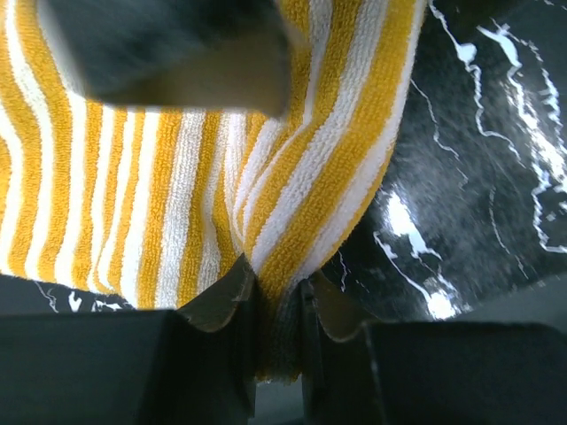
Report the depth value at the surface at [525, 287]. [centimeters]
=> About 14.7cm.
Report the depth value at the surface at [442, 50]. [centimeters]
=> About 14.2cm.
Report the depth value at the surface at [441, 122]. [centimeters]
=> About 14.5cm.
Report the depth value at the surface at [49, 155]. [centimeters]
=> About 15.8cm.
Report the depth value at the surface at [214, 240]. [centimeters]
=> About 14.1cm.
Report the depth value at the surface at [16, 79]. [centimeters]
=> About 15.4cm.
